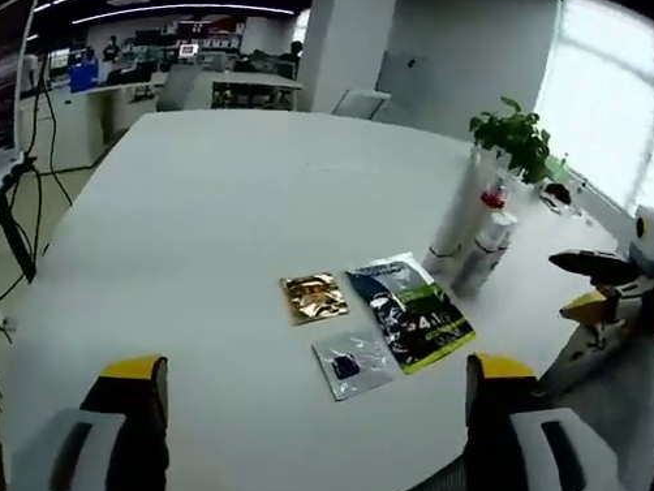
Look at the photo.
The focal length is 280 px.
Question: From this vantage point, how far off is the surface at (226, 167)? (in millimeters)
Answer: The surface at (226, 167) sits about 526 millimeters away.

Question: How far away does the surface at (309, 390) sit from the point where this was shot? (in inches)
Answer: Around 8.6 inches.

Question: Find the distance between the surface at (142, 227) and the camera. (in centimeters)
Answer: That's 33.1 centimeters.

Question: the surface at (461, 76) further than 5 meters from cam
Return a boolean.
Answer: false

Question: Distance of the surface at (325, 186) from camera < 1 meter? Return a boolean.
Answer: true

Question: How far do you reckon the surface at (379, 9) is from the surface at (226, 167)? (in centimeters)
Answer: They're about 301.2 centimeters apart.

